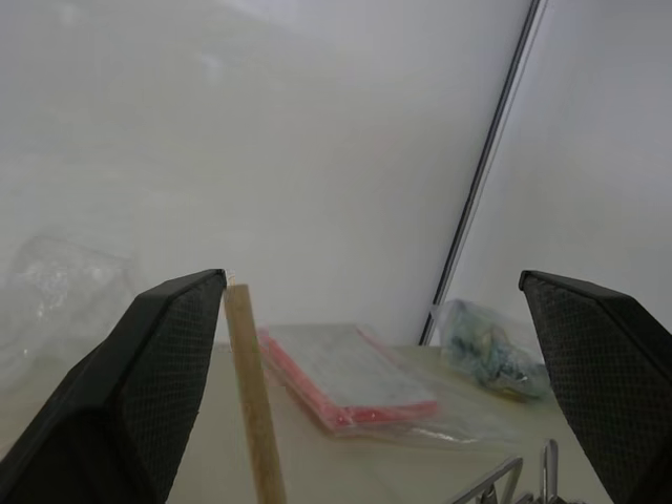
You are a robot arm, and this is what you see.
how far is it the point at (492,376) to the point at (27,331)
In centimetres, please. 56.7 cm
camera-to-point at (375,170) minus camera-to-point at (124,380) in centimetres? 71.8 cm
Am I right that the point at (513,358) is closer to the camera than the point at (27,331), or not? no
